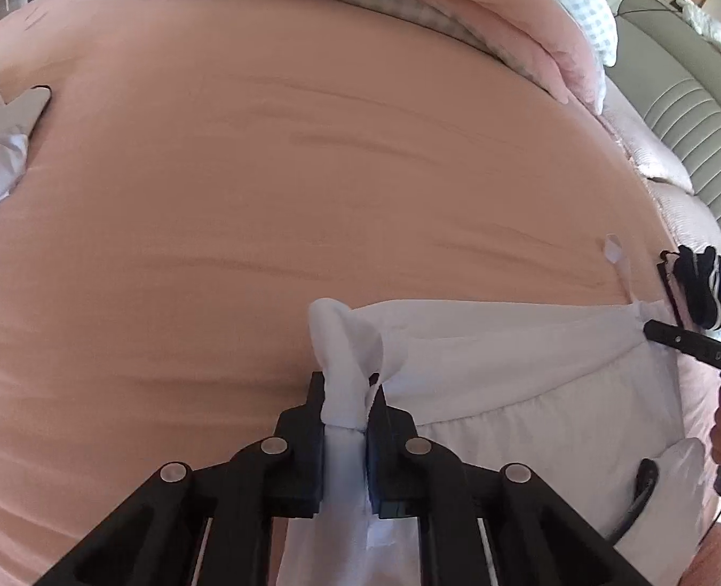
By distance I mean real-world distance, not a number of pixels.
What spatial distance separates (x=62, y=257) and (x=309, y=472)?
0.456 ft

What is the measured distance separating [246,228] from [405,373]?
0.303 feet

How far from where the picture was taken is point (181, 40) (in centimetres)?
19.8

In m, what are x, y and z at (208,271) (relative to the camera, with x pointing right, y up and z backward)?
(-0.062, 0.009, -0.123)

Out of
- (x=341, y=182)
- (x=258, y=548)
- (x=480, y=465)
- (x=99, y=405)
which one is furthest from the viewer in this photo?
(x=341, y=182)

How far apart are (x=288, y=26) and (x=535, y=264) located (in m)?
0.327

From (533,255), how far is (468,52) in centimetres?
40.2

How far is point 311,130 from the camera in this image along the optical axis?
0.592ft

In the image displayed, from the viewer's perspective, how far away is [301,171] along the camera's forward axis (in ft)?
0.533

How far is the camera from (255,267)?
5.16 inches

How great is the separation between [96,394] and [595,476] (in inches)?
10.06

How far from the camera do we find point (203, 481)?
0.065 meters

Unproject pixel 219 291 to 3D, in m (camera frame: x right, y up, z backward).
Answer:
(-0.056, 0.001, -0.121)

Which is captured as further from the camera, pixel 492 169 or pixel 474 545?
pixel 492 169

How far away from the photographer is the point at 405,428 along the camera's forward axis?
8.7 centimetres

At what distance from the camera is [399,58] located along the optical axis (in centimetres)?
28.0

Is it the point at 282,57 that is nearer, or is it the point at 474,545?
the point at 474,545

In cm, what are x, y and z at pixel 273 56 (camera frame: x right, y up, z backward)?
(-7.0, 19.8, -21.5)

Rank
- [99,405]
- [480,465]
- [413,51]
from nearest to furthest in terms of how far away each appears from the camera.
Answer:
[99,405], [480,465], [413,51]

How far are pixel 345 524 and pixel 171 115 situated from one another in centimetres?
22.5

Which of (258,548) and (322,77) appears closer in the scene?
(258,548)

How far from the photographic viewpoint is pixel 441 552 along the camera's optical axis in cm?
4.5

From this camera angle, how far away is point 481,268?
0.172 meters
